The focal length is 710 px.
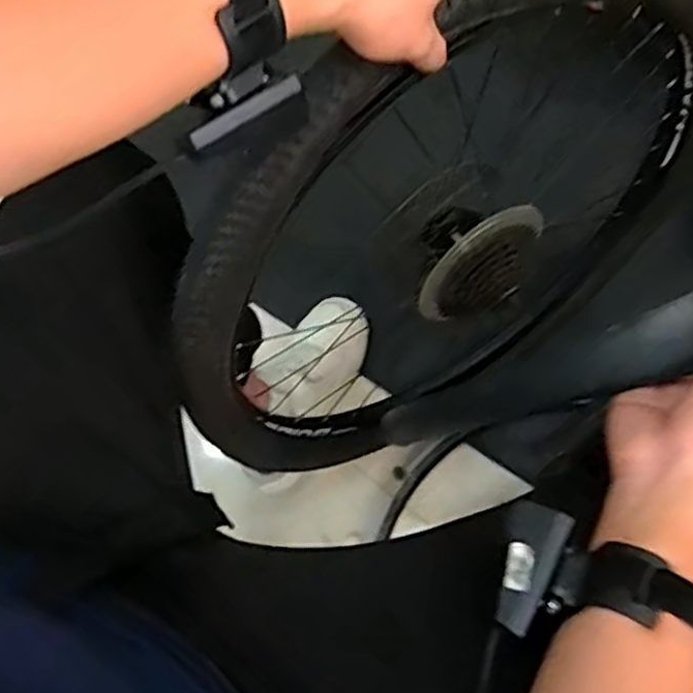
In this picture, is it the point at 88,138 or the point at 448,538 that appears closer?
the point at 88,138

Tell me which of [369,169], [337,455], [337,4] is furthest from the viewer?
[369,169]

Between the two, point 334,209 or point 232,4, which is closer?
point 232,4

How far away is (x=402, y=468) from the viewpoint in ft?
3.222

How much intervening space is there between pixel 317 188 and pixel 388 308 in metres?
0.192

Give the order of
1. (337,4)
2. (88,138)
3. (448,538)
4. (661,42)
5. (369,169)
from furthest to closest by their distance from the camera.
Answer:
(369,169) → (661,42) → (448,538) → (337,4) → (88,138)

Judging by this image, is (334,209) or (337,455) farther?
(334,209)

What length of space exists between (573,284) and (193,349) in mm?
581

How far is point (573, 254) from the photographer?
2.982 feet

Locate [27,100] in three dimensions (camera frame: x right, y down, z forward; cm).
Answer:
(-11.8, -9.1, 26.4)

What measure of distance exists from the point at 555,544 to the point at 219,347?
299mm

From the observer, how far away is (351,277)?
3.333 feet

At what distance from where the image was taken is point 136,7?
0.936 feet

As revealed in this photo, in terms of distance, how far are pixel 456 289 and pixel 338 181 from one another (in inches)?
13.38

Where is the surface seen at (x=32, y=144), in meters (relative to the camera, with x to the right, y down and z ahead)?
(-0.121, -0.078, 0.274)

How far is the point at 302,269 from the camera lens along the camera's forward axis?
101.6cm

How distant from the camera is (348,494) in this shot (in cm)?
98.1

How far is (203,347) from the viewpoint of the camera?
0.546 meters

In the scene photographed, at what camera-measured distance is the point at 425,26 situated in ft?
1.321

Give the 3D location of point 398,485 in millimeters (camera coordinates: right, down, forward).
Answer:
(72, 189, 980)

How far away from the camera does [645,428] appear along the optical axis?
0.411 meters

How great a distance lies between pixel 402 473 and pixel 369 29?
69.6cm

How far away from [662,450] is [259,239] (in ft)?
0.955
